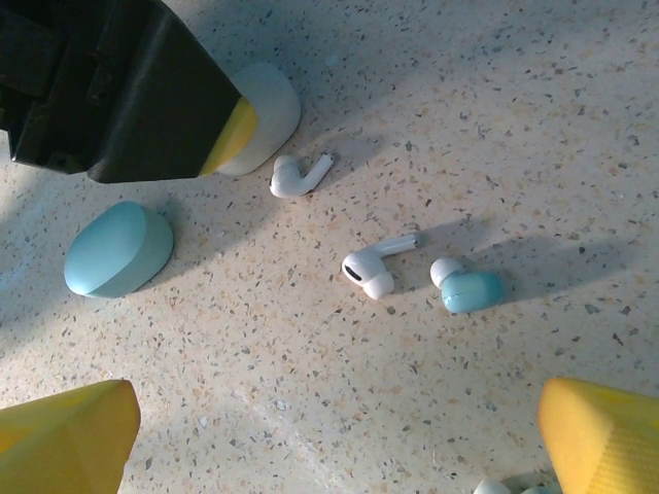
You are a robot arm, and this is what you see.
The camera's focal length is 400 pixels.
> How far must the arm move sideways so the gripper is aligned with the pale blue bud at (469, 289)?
right 0.047 metres
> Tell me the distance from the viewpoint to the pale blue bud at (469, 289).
0.143 metres
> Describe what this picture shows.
White and light-blue earbuds lie on a speckled pale surface near a rounded light-blue case and a white object, with yellow gripper fingertips and a black gripper part in view.
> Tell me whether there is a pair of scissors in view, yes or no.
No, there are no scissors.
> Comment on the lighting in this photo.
Strong light from the side casts long, soft shadows across the surface.
